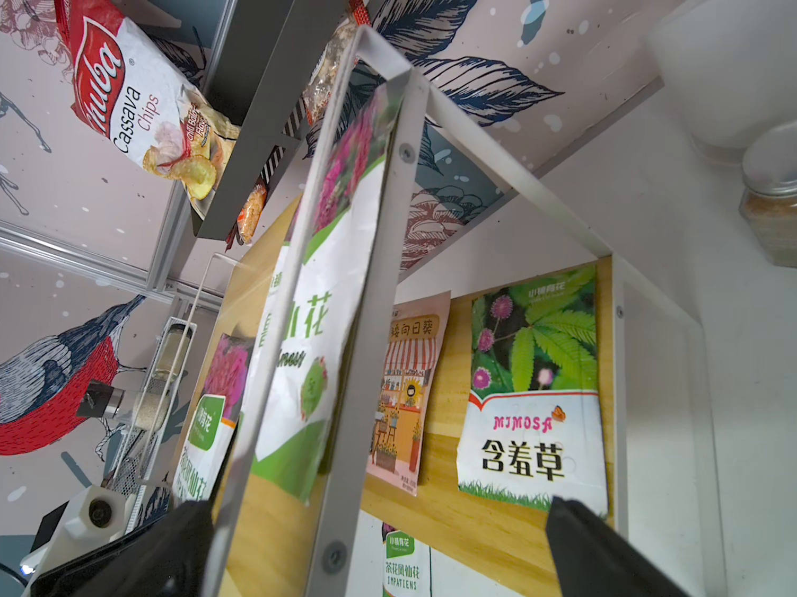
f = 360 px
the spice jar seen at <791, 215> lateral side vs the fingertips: right
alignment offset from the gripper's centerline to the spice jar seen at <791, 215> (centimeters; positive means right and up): (25.6, 4.0)
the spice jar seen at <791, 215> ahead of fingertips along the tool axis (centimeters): 16.4
